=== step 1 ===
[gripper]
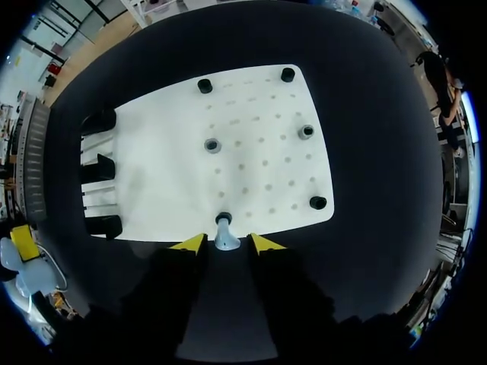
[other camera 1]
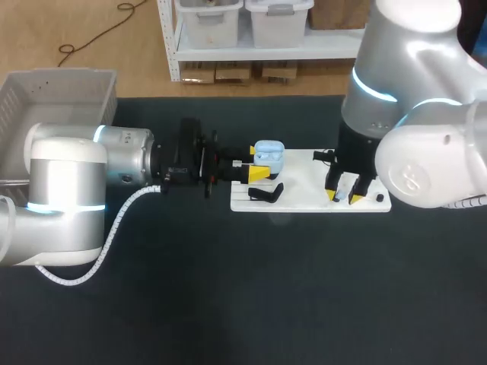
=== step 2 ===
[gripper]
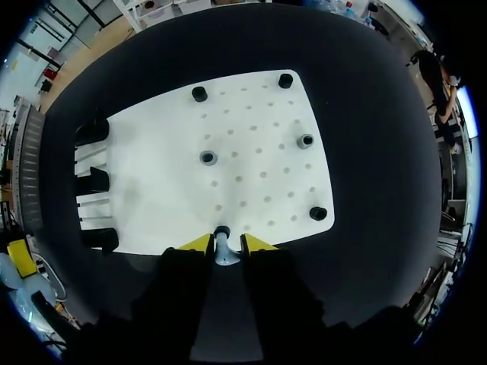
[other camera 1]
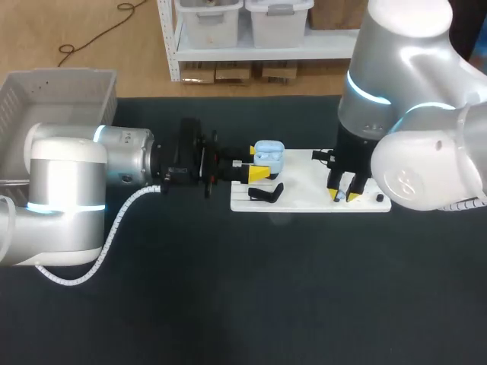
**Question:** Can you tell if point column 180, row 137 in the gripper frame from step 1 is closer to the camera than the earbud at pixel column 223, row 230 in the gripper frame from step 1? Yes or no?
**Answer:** No

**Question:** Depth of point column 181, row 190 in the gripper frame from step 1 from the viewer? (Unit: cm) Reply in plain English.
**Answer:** About 13.7 centimetres.

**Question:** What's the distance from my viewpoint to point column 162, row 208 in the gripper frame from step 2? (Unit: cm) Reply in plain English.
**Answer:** Its depth is about 13.1 centimetres.

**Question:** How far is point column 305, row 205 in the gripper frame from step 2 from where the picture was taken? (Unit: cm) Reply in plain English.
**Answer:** It's about 12.5 centimetres away.

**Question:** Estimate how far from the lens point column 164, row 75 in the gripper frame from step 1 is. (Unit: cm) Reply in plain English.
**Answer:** I'd estimate 14.8 centimetres.

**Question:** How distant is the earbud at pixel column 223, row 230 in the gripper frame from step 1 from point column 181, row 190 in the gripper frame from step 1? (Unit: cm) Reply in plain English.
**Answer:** Around 5.5 centimetres, point to point.

